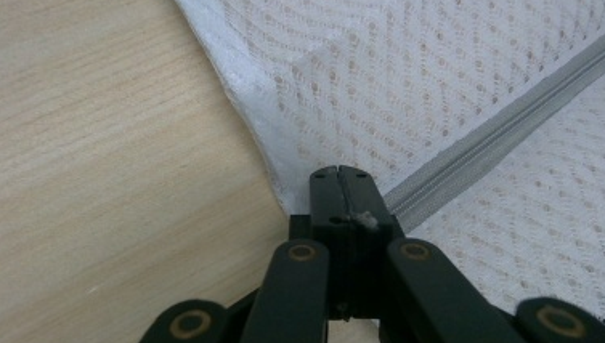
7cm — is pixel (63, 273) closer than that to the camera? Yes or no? no
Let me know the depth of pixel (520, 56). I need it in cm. Approximately 14cm.
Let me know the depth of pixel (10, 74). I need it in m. It's roughly 0.09m from the lens.
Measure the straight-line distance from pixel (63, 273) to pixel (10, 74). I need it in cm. That's roughly 6cm.
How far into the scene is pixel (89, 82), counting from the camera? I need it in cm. It's about 10cm away.
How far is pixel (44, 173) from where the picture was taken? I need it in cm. Pixel (44, 173) sits about 10cm away.
